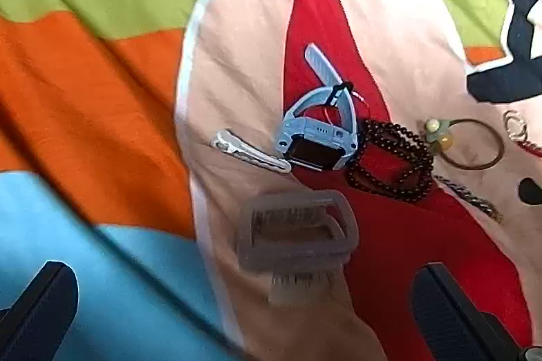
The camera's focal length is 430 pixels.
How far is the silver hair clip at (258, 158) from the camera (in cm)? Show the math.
Real size ≈ 5.7 cm
Opposite edges: (215, 136), (286, 173)
Size in pixels = √((286 − 215)² + (173 − 136)²) = 80 px
Distance from the camera = focal length × real size ÷ size in pixels = 430 × 5.7 ÷ 80 = 30.6 cm
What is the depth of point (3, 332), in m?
0.074
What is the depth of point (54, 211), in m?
0.208
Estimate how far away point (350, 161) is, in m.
0.313
